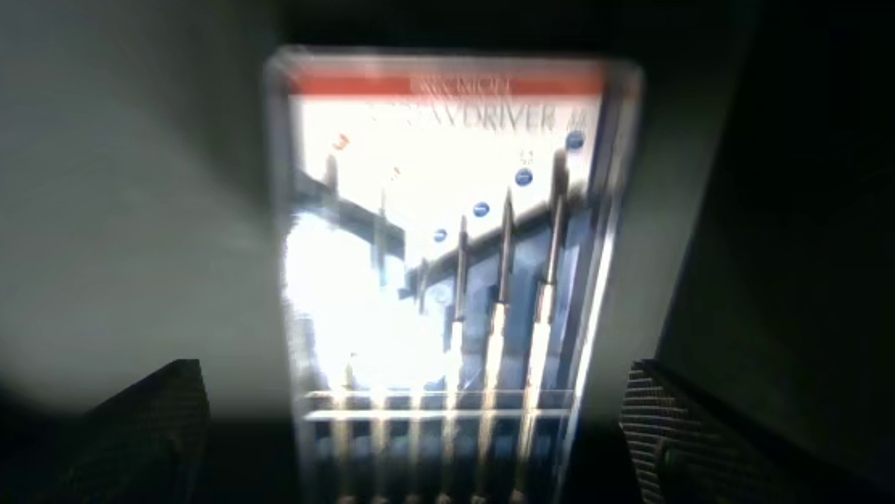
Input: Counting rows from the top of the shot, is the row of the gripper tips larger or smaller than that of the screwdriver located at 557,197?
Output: larger
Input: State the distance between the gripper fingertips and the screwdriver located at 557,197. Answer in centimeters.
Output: 5.8
